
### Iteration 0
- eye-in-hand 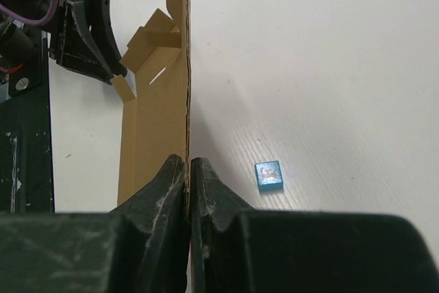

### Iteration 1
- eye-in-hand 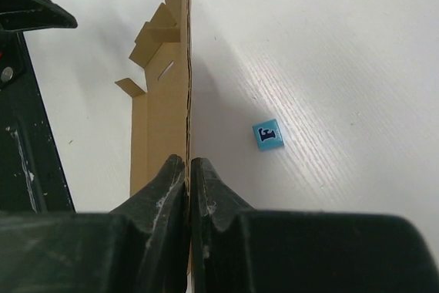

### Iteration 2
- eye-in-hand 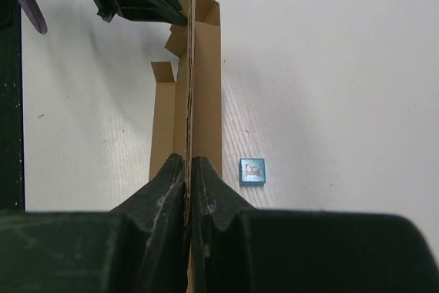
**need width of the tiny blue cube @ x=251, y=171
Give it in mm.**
About 30 mm

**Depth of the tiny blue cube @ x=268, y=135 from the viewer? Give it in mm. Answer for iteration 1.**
About 350 mm

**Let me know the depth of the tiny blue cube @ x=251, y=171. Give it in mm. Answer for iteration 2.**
About 348 mm

